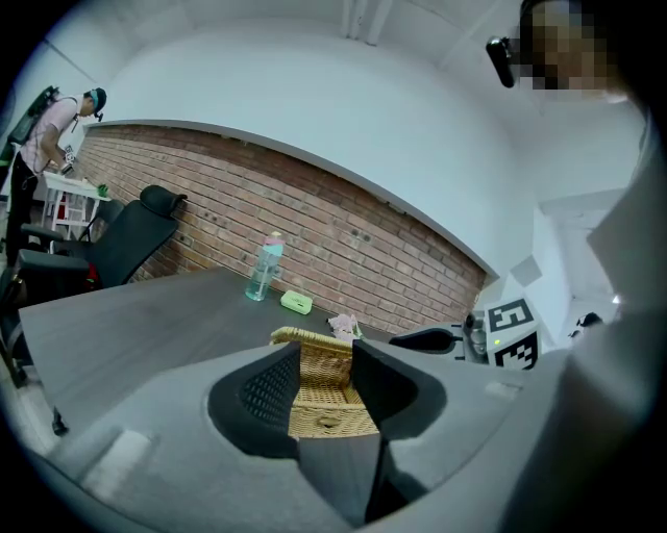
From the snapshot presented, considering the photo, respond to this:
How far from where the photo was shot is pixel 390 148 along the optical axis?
2.215ft

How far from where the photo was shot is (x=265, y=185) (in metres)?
0.747

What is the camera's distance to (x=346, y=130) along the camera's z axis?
64.2 centimetres

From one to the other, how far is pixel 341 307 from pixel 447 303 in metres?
0.756

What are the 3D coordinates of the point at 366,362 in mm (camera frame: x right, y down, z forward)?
(23, 67, 96)

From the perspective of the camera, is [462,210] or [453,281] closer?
[462,210]

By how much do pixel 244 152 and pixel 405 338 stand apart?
1089 millimetres

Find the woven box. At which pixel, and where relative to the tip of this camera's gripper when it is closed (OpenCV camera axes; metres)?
(326, 410), offset (-0.015, 0.140, 0.053)

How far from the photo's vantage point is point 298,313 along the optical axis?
0.635 metres

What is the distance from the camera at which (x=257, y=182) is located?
2.428 ft

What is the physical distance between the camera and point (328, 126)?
63.1 centimetres

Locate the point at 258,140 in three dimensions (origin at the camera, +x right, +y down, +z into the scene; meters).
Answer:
(-0.373, -0.635, 0.633)

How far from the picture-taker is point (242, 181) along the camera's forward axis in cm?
72.9

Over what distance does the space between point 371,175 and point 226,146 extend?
0.855m

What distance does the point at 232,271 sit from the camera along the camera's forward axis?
74.8 cm

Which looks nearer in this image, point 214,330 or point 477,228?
point 214,330

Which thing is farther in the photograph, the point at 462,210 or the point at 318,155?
the point at 462,210

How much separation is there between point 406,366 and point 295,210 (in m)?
0.814
